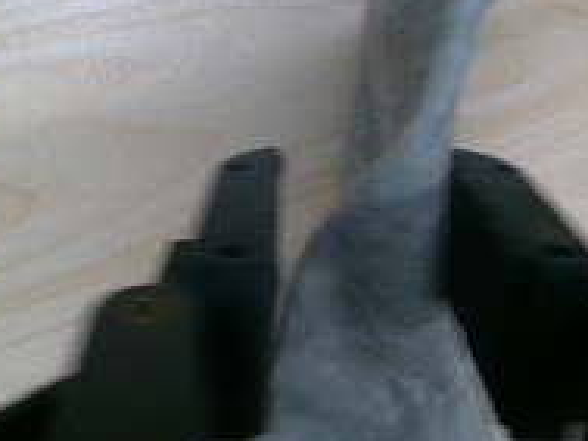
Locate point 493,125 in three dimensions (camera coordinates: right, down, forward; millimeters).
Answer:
(46, -22, 155)

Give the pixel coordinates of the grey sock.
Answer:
[390,240]

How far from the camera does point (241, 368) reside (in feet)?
0.266

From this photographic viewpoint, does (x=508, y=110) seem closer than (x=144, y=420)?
No

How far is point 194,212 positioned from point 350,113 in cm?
4.2

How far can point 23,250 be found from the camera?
0.492 feet

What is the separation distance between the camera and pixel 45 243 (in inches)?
5.92

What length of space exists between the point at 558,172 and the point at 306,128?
0.198 feet

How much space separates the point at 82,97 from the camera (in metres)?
0.149

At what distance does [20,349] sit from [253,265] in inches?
3.68

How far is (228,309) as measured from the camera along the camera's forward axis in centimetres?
8.0

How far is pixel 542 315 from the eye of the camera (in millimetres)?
78

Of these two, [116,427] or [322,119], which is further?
[322,119]

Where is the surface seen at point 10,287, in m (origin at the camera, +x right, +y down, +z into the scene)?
(-0.062, 0.015, 0.150)

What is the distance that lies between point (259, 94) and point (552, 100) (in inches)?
2.69

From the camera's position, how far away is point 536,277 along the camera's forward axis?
78mm

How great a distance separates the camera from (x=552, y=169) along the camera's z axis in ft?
0.514
